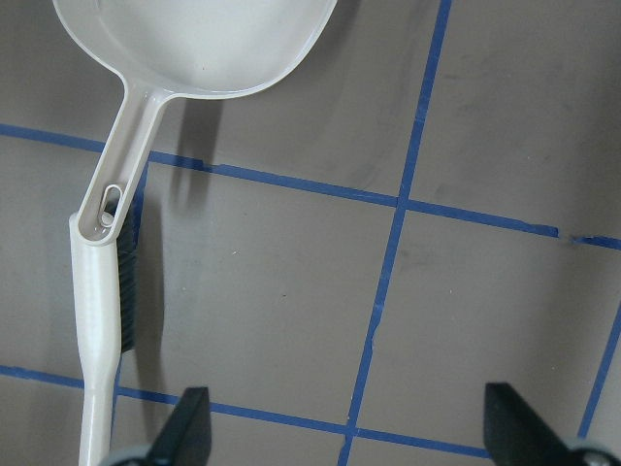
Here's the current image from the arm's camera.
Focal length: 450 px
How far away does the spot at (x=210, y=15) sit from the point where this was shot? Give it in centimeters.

approximately 39.2 cm

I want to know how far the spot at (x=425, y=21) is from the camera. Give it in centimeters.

approximately 39.4 cm

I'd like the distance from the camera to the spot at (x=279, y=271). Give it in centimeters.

approximately 43.0 cm

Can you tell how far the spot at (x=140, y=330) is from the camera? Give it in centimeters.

approximately 43.9 cm

